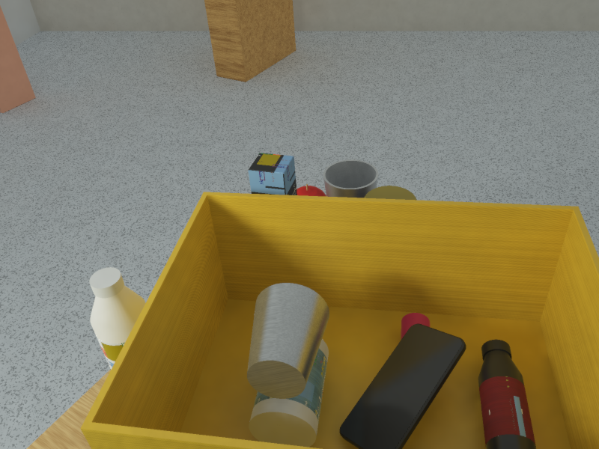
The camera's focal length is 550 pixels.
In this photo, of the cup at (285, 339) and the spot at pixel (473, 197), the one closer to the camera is the cup at (285, 339).
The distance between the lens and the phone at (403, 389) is 55 cm.
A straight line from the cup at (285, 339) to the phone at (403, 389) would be 15 cm long.
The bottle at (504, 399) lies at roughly 53 cm from the camera.
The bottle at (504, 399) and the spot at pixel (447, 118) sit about 229 cm from each other.
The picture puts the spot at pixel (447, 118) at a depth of 265 cm.
